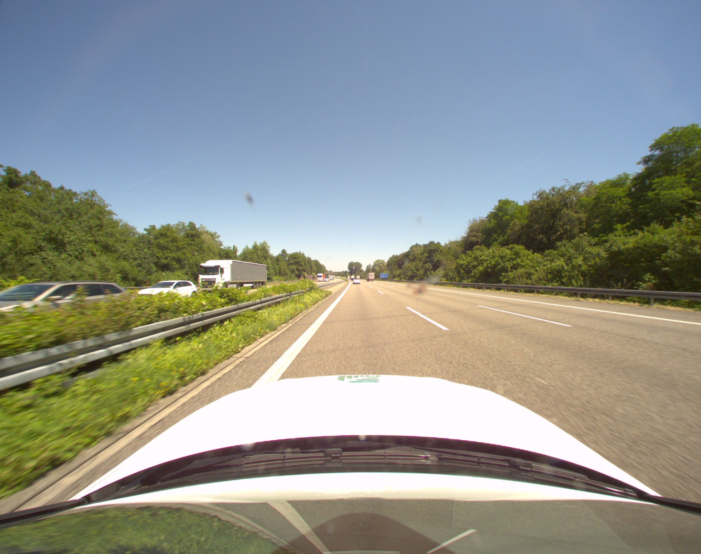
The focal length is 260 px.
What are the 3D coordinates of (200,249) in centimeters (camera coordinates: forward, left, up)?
(4949, 2929, 489)

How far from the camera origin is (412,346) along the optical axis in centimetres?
573

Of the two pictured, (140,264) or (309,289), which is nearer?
(309,289)

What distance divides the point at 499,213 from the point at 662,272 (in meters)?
50.1

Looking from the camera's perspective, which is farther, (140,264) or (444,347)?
(140,264)

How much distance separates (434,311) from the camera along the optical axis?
1135cm

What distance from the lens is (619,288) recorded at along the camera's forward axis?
1627cm

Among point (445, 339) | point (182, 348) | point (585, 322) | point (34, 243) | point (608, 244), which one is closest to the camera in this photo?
point (182, 348)

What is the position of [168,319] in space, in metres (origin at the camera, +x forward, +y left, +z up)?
(5.10, 3.63, -0.85)

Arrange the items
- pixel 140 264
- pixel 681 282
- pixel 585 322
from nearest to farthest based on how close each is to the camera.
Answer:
1. pixel 585 322
2. pixel 681 282
3. pixel 140 264

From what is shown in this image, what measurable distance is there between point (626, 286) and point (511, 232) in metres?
41.2

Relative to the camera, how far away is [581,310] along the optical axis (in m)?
10.8

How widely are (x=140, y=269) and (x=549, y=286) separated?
41.4m

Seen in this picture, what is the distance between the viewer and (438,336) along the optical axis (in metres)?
6.64

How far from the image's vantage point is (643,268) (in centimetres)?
1584

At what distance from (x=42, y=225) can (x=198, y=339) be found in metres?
29.8

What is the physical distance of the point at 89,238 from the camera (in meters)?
26.5

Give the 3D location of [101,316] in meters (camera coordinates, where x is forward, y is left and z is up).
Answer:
(3.63, 3.52, -0.57)

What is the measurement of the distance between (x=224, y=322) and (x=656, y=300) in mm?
20928

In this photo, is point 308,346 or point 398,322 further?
point 398,322

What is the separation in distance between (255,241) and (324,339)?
226 feet

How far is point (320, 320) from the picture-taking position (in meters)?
9.56

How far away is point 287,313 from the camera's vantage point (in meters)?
9.55
